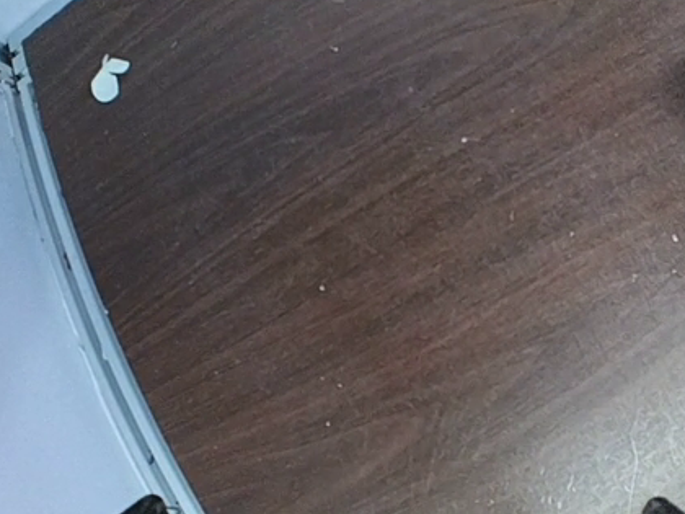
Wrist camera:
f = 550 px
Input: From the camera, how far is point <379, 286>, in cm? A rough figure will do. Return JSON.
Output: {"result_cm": 34}
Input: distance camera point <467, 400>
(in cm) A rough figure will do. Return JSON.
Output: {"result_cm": 32}
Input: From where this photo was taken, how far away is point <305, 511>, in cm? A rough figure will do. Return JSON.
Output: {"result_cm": 34}
